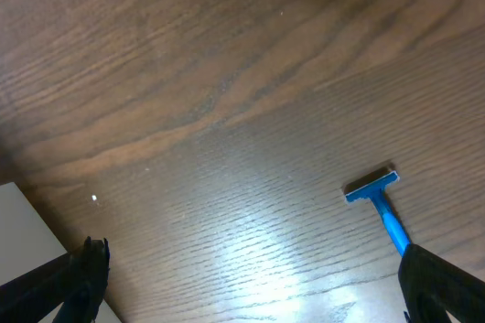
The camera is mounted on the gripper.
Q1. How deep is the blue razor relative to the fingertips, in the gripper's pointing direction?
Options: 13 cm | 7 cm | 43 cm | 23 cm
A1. 13 cm

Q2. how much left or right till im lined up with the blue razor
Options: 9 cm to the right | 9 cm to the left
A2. 9 cm to the right

